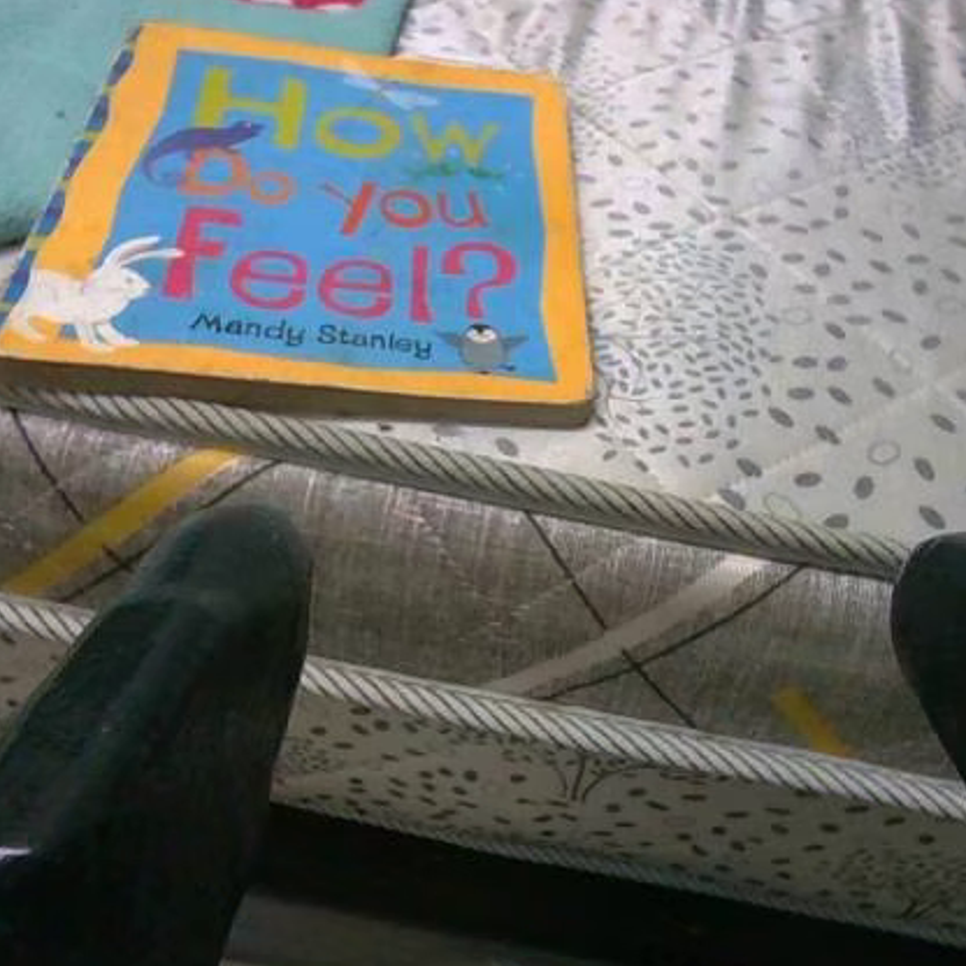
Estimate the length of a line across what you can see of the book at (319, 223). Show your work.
True size ≈ 17.0 cm
Edge pixels: (53, 200), (575, 245)
Size in the image = √((575 - 53)² + (245 - 200)²) = 524 px
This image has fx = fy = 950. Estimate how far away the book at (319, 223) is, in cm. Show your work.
Depth = focal length × true size / size in the image = 950 × 17.0 / 524 = 30.8 cm
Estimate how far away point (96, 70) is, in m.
0.358
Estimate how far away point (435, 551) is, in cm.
26.6
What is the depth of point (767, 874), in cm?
37.2
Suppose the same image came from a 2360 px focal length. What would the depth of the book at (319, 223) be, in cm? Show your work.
Depth = focal length × true size / size in the image = 2360 × 17.0 / 524 = 76.6 cm
